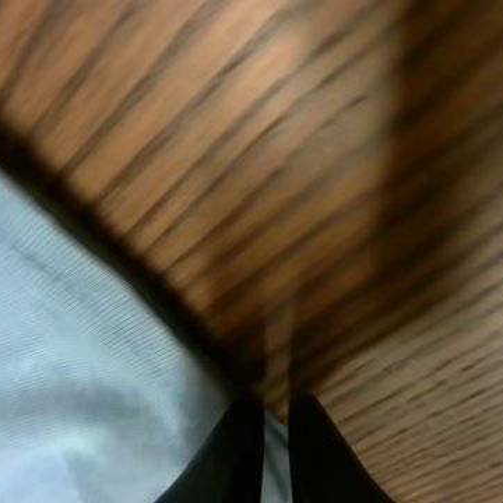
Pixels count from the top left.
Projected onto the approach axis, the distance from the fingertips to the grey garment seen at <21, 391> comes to 1.7 cm.
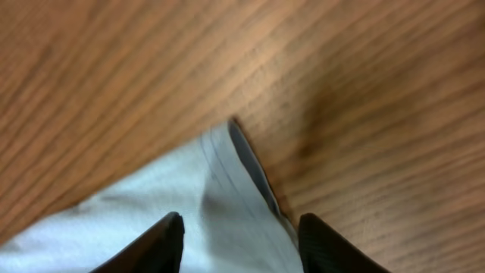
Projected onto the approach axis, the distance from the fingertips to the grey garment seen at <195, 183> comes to 4.1 cm.
